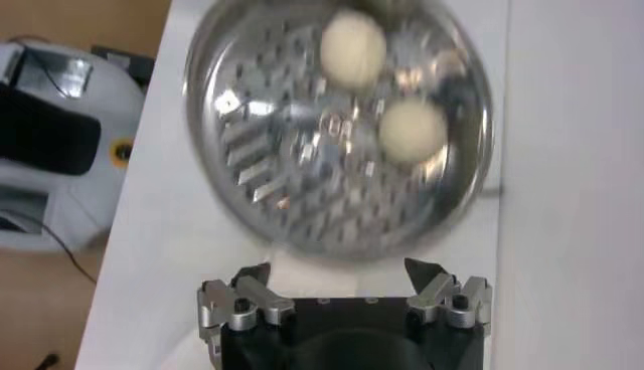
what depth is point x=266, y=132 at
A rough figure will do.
around 36 cm
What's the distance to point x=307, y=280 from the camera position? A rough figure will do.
around 29 cm
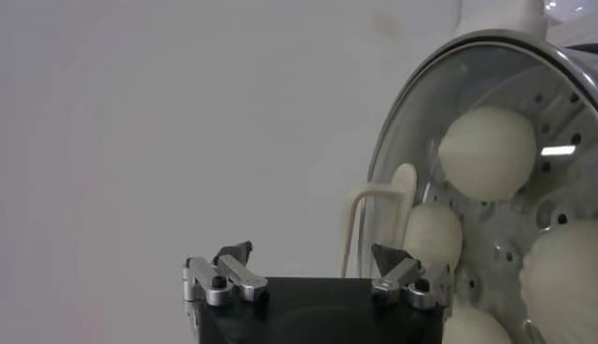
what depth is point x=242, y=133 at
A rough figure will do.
around 52 cm
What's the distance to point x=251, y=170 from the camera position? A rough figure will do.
around 53 cm
